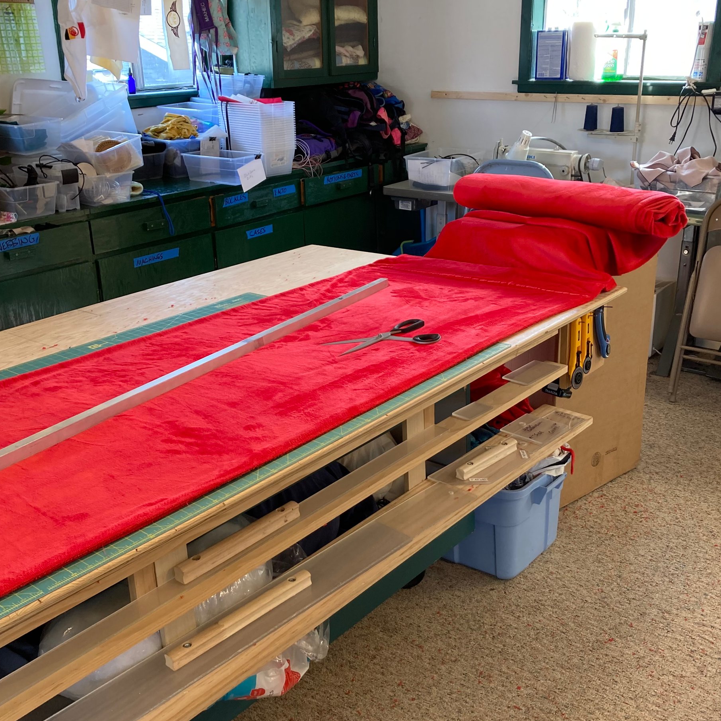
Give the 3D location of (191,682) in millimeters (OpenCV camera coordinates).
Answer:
(-240, 455, 1146)

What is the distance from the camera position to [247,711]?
1897 mm

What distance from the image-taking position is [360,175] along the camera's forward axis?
4559 millimetres

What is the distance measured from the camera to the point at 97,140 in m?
3.53

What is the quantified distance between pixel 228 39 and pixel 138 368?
10.3 feet

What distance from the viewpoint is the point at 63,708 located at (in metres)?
1.21

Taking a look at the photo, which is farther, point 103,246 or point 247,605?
point 103,246

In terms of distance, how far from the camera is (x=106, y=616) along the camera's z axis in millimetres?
1222

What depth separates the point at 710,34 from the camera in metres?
3.85

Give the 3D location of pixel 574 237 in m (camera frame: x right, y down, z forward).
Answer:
(0.55, -0.32, 2.11)

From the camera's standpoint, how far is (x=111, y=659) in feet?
3.60

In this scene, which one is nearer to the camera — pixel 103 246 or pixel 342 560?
pixel 342 560

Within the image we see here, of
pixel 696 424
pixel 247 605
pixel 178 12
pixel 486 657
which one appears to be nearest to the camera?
pixel 247 605

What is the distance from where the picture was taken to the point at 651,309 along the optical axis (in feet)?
8.96

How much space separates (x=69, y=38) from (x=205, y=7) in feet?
2.74

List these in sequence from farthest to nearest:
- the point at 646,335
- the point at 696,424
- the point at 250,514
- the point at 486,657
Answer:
1. the point at 696,424
2. the point at 646,335
3. the point at 486,657
4. the point at 250,514

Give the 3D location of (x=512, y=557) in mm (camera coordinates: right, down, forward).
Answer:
(431, 560, 2320)

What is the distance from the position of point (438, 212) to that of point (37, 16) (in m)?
2.15

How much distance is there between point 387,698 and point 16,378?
1122mm

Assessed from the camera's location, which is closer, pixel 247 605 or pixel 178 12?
pixel 247 605

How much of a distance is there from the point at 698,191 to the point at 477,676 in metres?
2.52

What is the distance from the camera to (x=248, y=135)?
3.96m

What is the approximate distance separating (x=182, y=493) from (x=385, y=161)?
380 cm
